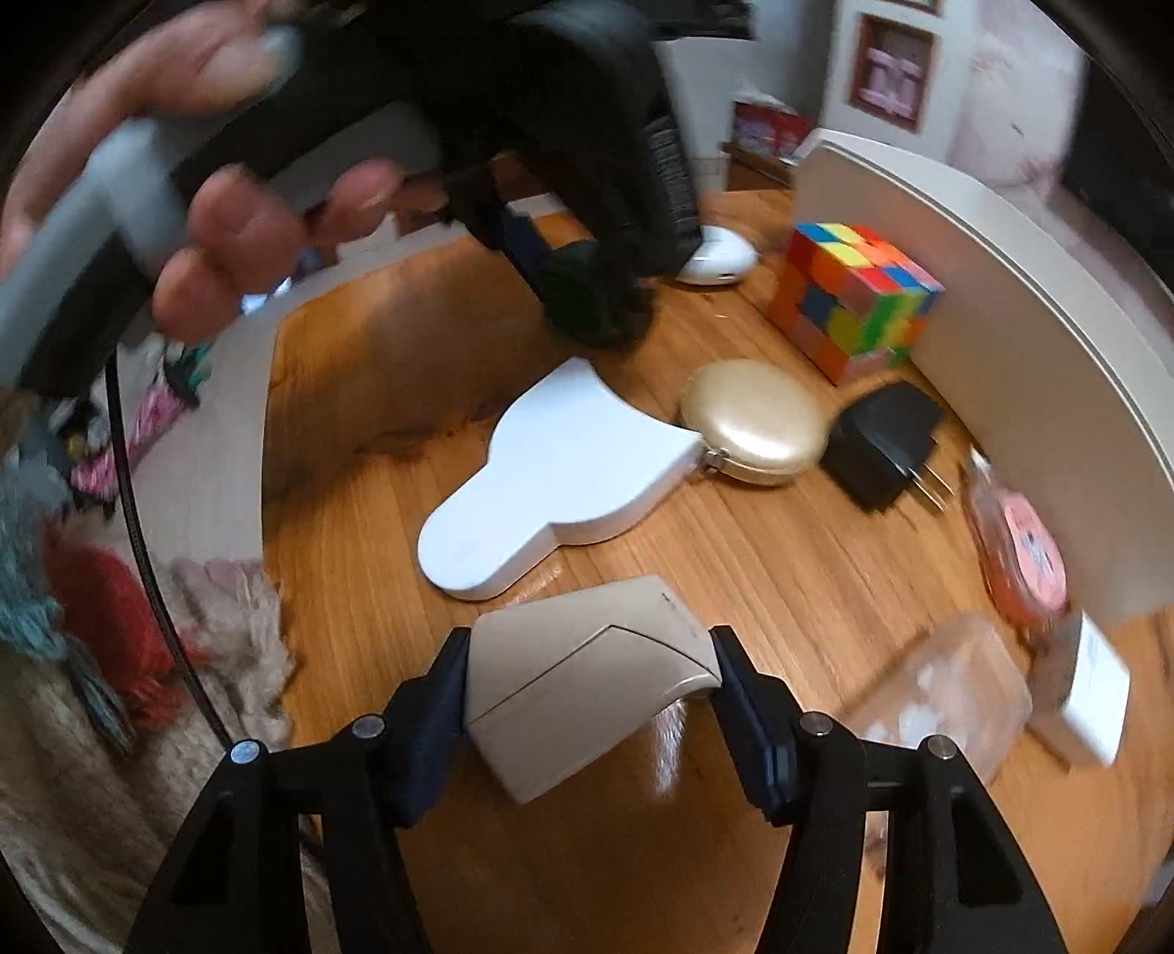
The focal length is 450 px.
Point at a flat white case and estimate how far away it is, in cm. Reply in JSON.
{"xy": [566, 470], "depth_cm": 12.9}
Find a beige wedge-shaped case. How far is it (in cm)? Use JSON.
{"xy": [588, 705], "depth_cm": 9.1}
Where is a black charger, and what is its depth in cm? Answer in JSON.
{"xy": [885, 445], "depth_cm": 12.9}
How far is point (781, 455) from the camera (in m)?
0.14
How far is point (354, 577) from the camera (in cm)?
13.6
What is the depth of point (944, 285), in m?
0.14
